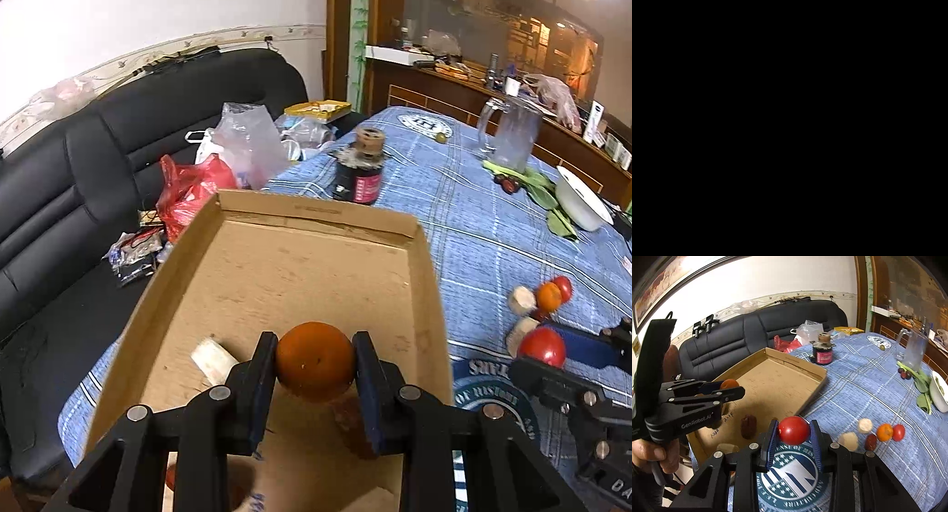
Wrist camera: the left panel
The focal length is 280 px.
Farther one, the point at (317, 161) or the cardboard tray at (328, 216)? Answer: the point at (317, 161)
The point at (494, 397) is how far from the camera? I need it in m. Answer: 0.170 m
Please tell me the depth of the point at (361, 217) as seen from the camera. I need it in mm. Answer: 264 mm
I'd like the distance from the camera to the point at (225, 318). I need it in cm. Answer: 20.4 cm
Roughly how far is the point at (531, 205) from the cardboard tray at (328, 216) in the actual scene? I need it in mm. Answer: 366 mm
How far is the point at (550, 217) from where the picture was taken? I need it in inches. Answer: 13.5 in
